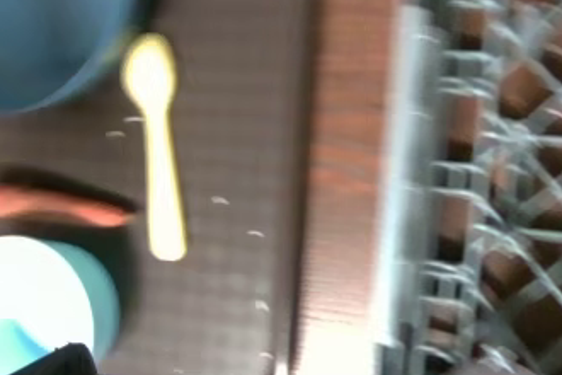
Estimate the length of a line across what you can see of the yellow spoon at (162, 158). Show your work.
Real size ≈ 16.0 cm
Endpoints: (141, 34), (179, 258)
Size in pixels = √((179 - 141)² + (258 - 34)²) = 227 px
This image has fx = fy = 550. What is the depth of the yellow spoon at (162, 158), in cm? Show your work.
Distance from the camera = focal length × real size / size in pixels = 550 × 16.0 / 227 = 38.8 cm
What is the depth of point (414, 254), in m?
0.302
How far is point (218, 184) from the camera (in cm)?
38.3
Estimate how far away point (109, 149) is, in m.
0.402
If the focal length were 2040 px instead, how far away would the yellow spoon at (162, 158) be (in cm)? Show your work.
Distance from the camera = focal length × real size / size in pixels = 2040 × 16.0 / 227 = 143.8 cm
